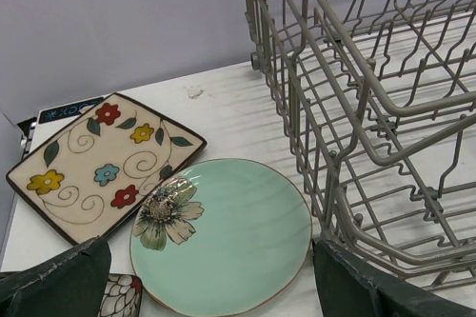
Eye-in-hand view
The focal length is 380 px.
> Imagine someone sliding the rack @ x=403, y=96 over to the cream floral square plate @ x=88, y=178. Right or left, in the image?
left
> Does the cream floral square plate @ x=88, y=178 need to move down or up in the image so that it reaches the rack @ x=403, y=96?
up
